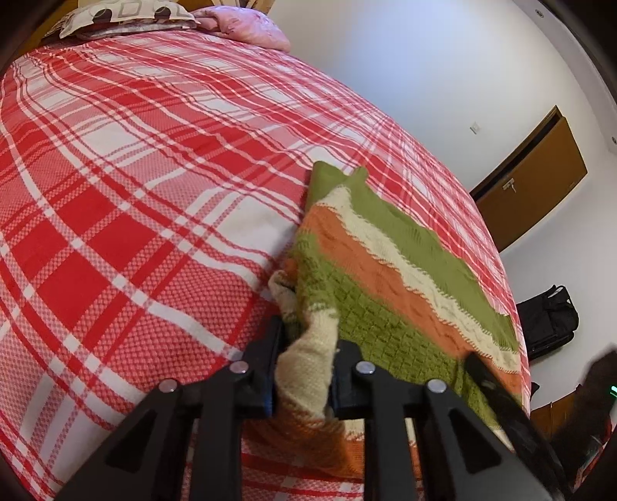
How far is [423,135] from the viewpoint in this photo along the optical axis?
168.1 centimetres

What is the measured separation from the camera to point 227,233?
13.9 centimetres

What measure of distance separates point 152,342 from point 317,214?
115 millimetres

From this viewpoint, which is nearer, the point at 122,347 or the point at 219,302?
the point at 122,347

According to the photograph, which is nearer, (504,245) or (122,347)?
(122,347)

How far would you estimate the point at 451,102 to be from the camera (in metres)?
1.37

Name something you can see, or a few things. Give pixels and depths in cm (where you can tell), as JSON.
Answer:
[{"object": "black bag", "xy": [547, 319]}, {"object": "small knitted sweater", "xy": [389, 278], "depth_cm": 15.9}, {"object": "pink cushion", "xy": [246, 27]}, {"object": "brown door", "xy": [532, 181]}]

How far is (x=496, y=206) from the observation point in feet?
5.56

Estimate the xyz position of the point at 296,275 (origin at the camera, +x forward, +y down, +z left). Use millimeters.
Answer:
(118, 6, 2)

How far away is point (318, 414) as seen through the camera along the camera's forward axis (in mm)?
68

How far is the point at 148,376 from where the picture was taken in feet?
0.24

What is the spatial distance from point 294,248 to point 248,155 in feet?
0.43

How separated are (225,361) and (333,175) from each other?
18.7cm

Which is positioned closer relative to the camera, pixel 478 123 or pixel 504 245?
pixel 478 123

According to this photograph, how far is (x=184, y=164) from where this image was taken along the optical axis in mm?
158

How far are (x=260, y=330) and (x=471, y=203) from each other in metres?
1.00

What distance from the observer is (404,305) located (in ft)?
0.50

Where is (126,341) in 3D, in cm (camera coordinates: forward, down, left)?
(7.7, 3.4, 7.6)
